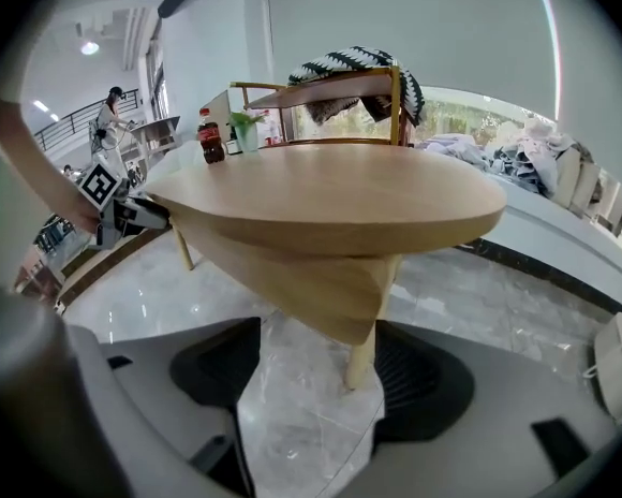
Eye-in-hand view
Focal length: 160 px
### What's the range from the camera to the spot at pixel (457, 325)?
roughly 0.392 metres

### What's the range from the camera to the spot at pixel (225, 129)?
roughly 1.123 metres

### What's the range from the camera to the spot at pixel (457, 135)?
roughly 0.546 metres

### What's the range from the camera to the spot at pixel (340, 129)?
roughly 1.090 metres

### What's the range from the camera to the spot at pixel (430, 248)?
roughly 0.060 metres

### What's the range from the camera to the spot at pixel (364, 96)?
roughly 0.530 metres

